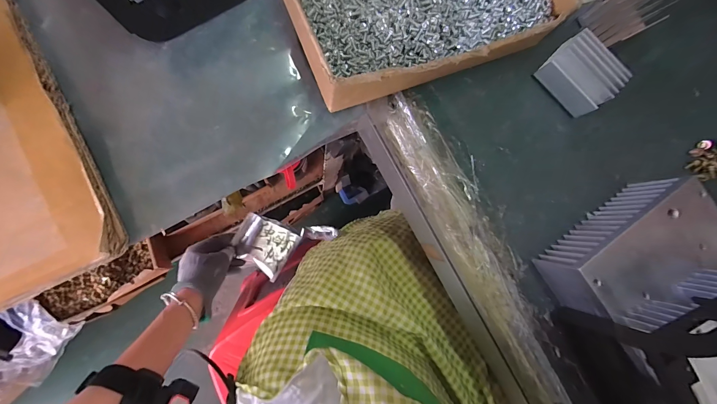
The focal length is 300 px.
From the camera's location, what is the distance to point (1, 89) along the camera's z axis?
210 mm

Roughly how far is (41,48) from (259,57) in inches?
6.33

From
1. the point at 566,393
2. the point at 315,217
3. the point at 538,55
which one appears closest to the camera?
the point at 566,393

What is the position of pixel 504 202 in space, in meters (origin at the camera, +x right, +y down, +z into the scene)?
(0.125, 0.000, 0.259)

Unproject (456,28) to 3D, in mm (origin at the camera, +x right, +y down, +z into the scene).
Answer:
(79, -140, 244)

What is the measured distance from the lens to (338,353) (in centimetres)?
24.1

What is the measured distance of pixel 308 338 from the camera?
1.038 feet

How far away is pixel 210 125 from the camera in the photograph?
239 millimetres

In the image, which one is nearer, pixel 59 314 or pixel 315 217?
pixel 59 314

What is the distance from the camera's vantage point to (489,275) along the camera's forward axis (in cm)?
25.4

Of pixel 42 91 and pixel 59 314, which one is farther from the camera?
pixel 59 314

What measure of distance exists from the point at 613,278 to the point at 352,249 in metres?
0.255

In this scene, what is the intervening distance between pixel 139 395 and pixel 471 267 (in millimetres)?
333

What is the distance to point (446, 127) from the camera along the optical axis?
0.259 meters

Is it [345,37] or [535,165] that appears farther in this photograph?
[535,165]

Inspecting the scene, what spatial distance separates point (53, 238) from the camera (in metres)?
0.206

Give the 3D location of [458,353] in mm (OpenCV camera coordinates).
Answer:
(127, 192, 385)

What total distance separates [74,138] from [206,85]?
0.320 ft

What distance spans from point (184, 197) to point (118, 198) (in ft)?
0.154

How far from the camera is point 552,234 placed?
0.265 metres

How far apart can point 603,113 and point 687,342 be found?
7.69 inches

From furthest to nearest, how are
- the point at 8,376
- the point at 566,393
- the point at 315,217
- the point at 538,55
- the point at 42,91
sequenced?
the point at 315,217, the point at 8,376, the point at 538,55, the point at 566,393, the point at 42,91

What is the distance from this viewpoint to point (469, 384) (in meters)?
0.371
